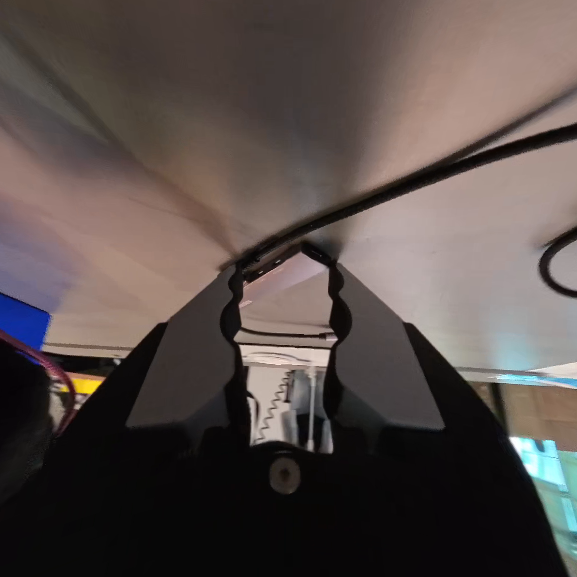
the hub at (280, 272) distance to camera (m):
0.14
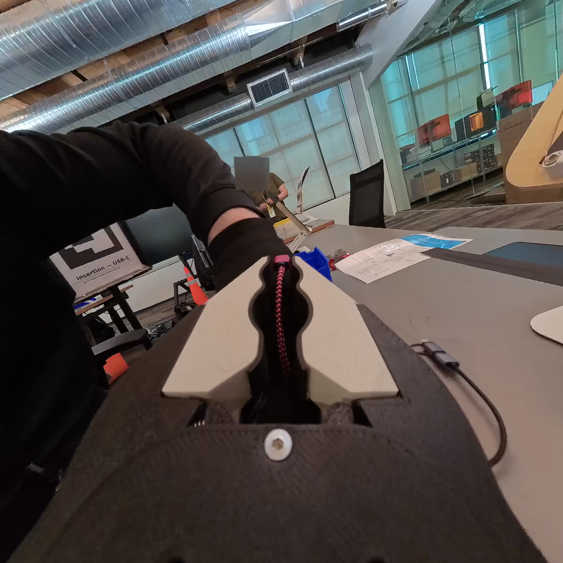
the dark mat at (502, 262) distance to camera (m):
0.43
